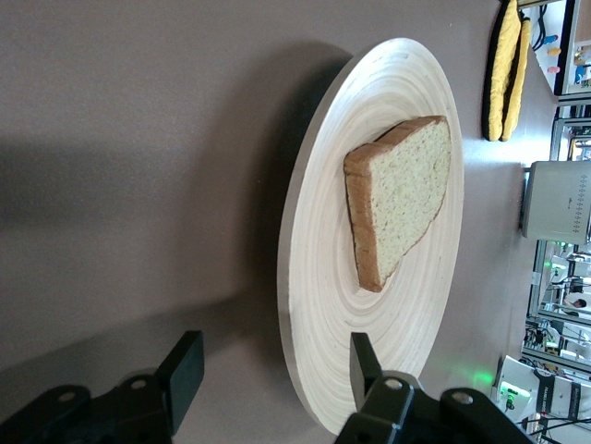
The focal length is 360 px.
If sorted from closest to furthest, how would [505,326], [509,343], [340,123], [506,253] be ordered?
[340,123]
[506,253]
[505,326]
[509,343]

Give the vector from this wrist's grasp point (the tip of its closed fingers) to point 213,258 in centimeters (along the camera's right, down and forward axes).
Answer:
(-3.6, -4.4, 3.1)

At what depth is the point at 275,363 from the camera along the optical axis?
0.248 meters

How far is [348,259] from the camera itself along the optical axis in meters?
0.280

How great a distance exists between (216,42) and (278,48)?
0.156 ft

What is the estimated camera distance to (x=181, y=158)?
17.3cm

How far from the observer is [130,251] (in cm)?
15.9

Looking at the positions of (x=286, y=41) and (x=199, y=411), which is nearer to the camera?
(x=199, y=411)

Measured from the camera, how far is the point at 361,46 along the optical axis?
0.289 m

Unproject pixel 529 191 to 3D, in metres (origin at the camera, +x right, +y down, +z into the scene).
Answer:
(0.724, -0.109, 1.112)

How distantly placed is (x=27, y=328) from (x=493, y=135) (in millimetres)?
685

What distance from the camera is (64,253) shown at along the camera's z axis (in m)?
0.138

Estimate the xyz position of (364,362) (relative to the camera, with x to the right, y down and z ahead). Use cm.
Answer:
(2.4, 4.9, 13.0)

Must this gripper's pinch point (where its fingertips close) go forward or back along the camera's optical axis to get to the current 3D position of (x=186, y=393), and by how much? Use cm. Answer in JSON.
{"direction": "back", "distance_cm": 2.8}

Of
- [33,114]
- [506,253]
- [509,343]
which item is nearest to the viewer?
[33,114]

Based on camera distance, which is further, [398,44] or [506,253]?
[506,253]

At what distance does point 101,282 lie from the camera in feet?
0.492

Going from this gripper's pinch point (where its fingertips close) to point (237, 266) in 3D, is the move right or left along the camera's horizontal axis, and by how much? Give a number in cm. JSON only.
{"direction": "left", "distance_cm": 2.5}

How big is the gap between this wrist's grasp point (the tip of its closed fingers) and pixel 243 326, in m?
0.059

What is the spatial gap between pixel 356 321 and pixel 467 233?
0.416m

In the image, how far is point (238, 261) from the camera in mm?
210

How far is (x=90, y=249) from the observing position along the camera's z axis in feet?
0.477

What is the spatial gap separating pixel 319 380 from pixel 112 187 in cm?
16.5

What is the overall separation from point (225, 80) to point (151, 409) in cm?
15.6

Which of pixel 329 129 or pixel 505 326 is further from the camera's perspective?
pixel 505 326

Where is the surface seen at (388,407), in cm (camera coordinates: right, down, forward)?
(2.6, 5.1, 10.1)

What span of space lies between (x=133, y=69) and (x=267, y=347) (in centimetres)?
17.8
